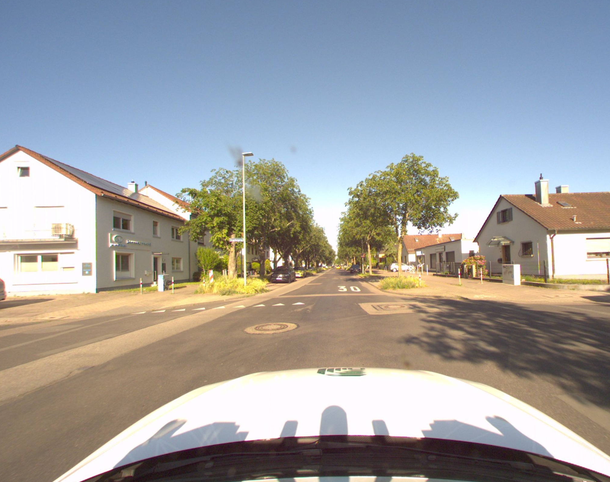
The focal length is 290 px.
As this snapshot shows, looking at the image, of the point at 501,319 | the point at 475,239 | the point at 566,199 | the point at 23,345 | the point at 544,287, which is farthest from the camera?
the point at 475,239

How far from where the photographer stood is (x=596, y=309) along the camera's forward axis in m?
7.44

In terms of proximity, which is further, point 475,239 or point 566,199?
point 475,239

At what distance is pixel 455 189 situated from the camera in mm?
17003

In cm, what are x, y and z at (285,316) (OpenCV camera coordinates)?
(-51, 218, 863)

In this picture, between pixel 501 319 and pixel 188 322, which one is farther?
pixel 188 322

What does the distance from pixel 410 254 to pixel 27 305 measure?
46188mm

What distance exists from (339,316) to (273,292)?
1049 cm

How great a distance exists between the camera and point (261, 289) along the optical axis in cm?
1816

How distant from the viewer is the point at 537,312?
7.31 meters

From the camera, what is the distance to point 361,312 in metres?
8.67

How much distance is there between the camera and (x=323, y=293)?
51.2ft

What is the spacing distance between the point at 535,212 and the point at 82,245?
28454 mm

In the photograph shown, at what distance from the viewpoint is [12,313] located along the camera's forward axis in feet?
43.0

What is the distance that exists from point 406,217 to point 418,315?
39.3 feet

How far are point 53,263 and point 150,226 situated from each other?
684 centimetres

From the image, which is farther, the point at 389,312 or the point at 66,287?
the point at 66,287

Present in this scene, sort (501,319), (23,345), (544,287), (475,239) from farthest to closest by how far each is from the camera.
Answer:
(475,239), (544,287), (23,345), (501,319)

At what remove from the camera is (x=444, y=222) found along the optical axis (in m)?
17.8

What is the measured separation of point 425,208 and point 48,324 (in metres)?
17.9

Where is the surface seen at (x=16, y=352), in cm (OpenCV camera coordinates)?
(-570, 221, 646)

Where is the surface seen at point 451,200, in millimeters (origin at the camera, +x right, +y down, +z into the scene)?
(8609, -2335, 16452)

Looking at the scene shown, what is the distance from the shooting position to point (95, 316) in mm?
11864
